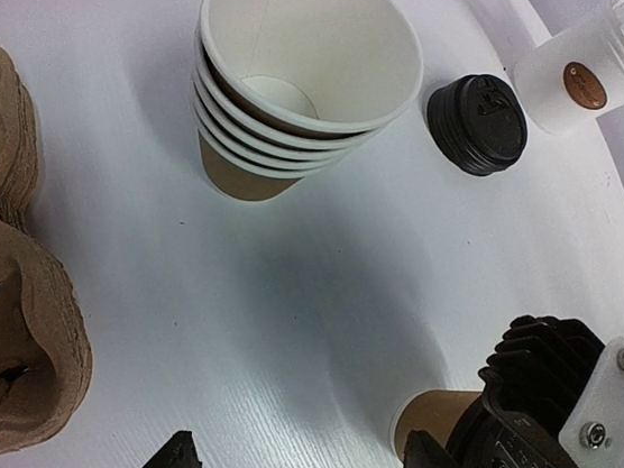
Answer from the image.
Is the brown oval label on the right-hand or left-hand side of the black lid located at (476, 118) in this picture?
right
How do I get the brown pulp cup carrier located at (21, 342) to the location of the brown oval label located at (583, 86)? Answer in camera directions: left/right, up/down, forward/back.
right by 43.3 cm; up by 21.7 cm; forward by 12.6 cm
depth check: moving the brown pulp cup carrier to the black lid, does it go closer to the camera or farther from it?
farther
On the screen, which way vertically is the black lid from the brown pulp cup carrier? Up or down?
up
